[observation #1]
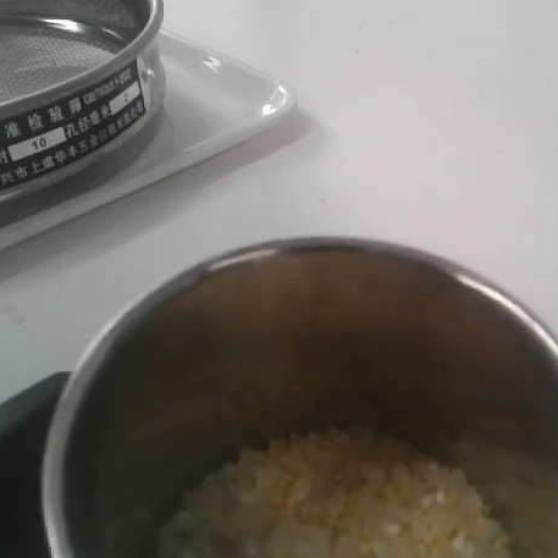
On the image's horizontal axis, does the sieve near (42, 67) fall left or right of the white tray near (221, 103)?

Left.

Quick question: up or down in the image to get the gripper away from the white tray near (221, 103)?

Down.

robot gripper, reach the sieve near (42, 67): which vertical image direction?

Up.

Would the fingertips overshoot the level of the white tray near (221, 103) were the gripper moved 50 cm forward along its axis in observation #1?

Yes.

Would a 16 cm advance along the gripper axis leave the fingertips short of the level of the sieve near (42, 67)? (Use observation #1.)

Yes.

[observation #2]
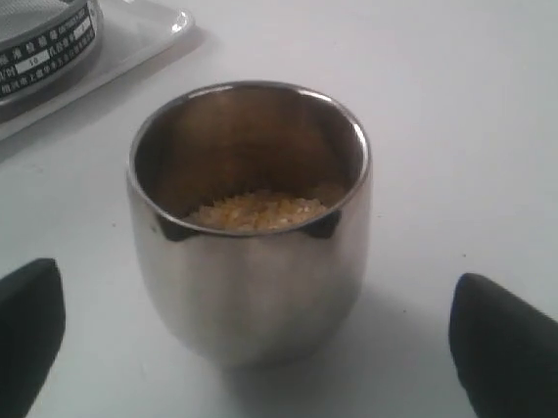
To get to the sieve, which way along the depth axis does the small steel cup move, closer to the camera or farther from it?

Farther.

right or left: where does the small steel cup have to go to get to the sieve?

Left.

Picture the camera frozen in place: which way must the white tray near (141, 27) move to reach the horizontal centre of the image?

Right.

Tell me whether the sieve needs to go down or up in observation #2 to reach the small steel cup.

Down.

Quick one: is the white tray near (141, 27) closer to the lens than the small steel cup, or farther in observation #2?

Farther.

